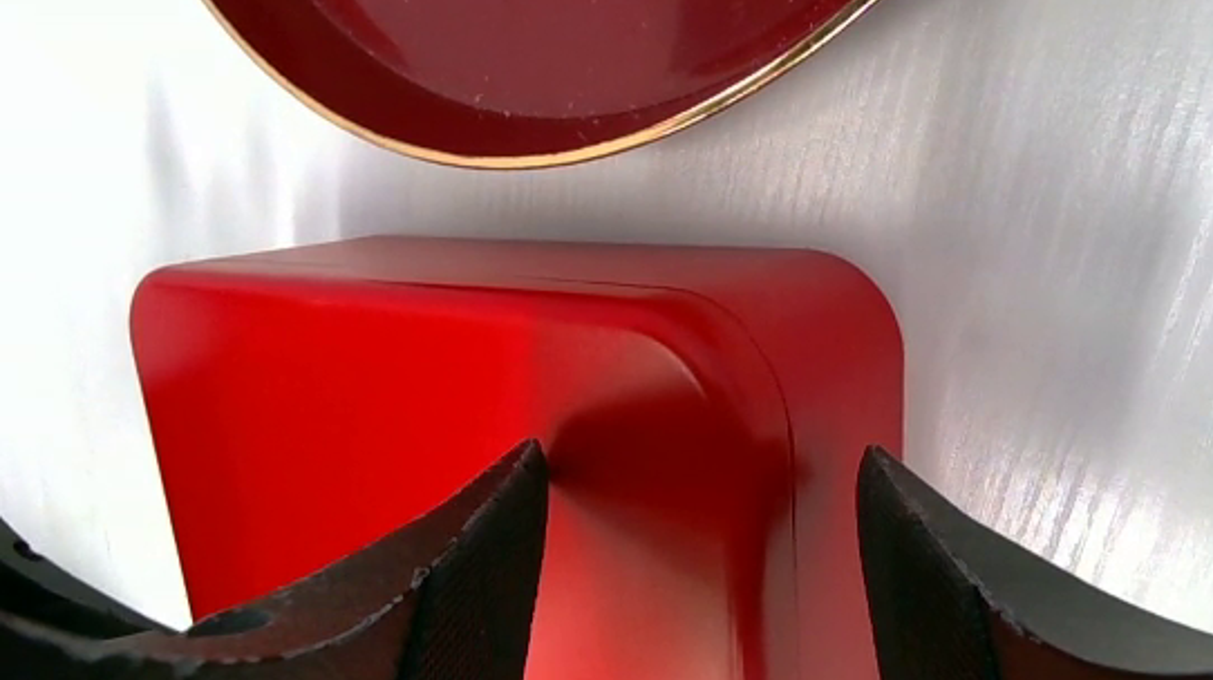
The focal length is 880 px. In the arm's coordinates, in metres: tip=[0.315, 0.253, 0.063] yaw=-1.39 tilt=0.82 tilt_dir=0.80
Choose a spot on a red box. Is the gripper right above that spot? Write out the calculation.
Red box: pixel (703, 394)
Where the gripper would land: (703, 466)
Gap right in the picture: about 0.008 m
Gap up in the picture: about 0.017 m
Picture right, in the arm's axes = (cos(yaw), sin(yaw)) = (cos(-1.39), sin(-1.39)) = (0.180, -0.984)
Picture up, in the arm's axes = (-sin(yaw), cos(yaw)) = (0.984, 0.180)
Move = gap right * picture right + gap up * picture up = 0.008 * (0.180, -0.984) + 0.017 * (0.984, 0.180) = (0.018, -0.005) m
Goal = tip + move = (0.315, 0.253) + (0.018, -0.005) = (0.333, 0.248) m
Distance to move = sqrt(0.018^2 + (-0.005)^2) = 0.019 m
Lined up (within 0.02 m)? 0.019 < 0.02, so yes
